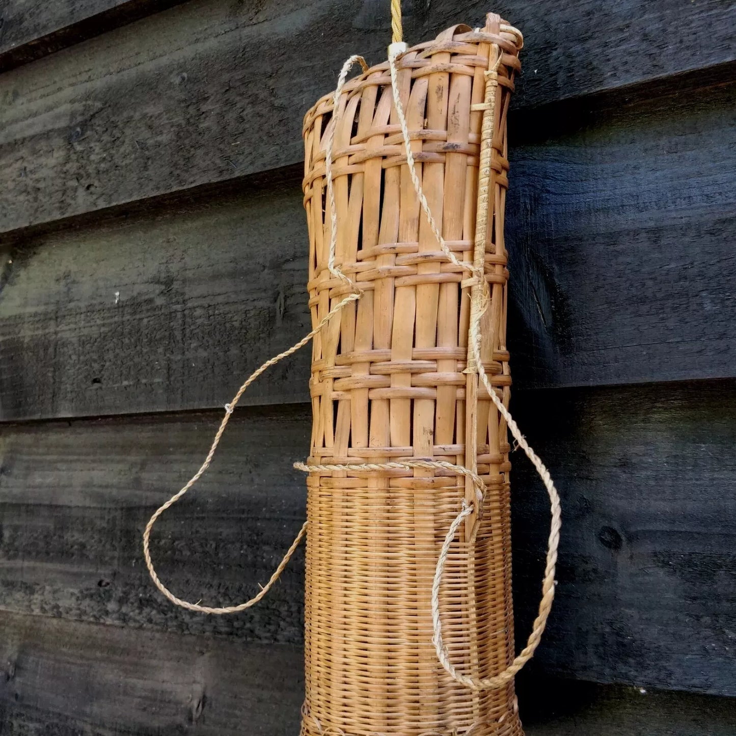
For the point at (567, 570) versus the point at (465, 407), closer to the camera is the point at (465, 407).
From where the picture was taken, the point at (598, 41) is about 0.627 meters away.
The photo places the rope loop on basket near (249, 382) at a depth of 0.598 meters.
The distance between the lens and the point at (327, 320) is 0.558 meters.
